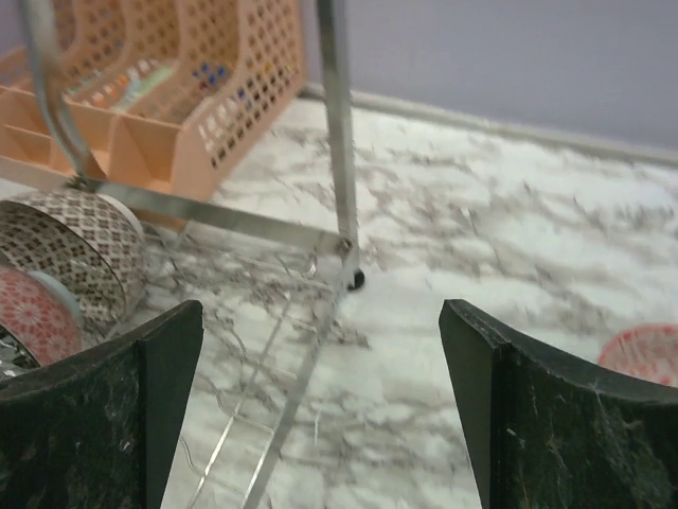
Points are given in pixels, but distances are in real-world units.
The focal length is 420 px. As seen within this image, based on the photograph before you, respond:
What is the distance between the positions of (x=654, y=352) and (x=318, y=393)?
0.246 m

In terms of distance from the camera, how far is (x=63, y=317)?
0.265 meters

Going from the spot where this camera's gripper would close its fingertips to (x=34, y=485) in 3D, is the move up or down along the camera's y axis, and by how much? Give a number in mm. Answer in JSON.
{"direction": "down", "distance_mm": 19}

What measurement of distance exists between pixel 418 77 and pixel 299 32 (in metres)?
0.171

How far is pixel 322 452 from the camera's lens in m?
0.299

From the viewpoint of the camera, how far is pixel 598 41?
0.442 m

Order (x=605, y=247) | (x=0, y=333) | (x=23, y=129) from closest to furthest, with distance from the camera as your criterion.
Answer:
(x=0, y=333), (x=605, y=247), (x=23, y=129)

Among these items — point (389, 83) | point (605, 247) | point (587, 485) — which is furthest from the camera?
point (389, 83)

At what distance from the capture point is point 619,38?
1.421 ft

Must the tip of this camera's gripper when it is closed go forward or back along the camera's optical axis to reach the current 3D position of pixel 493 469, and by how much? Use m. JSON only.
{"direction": "back", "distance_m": 0.046}

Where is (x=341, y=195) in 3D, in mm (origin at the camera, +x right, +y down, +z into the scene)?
(0, -43, 296)

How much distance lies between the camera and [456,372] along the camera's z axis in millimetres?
132

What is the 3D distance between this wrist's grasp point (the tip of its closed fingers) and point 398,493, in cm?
19.9

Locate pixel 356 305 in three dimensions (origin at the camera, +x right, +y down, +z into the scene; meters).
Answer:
(0.014, 0.044, 0.374)

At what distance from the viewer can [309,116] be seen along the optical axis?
562 mm

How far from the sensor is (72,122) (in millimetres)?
354

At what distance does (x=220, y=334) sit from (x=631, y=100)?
512mm

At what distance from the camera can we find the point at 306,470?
292mm

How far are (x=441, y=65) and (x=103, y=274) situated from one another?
0.455m

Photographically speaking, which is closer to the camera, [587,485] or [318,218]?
[587,485]

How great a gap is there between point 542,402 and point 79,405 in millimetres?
87

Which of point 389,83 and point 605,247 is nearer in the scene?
point 605,247

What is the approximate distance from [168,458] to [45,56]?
0.302m

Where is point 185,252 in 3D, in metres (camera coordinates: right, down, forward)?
(-0.157, -0.004, 0.421)

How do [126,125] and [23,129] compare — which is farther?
[23,129]

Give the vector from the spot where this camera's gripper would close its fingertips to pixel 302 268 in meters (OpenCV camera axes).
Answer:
(-0.030, -0.006, 0.253)

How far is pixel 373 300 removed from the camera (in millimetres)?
377
